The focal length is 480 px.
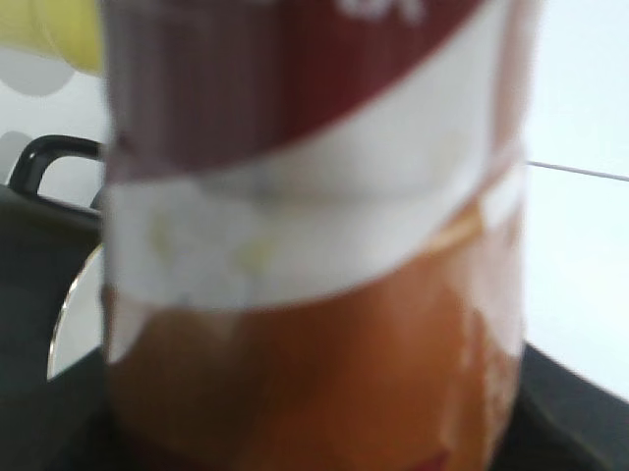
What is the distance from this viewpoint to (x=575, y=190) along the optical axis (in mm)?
351

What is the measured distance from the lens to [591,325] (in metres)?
0.357

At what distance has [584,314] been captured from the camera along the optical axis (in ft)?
1.170

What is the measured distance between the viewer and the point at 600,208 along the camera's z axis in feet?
1.146

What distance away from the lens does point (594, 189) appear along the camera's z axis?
1.146 feet

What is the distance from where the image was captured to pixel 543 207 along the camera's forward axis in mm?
353

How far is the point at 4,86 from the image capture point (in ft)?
0.772
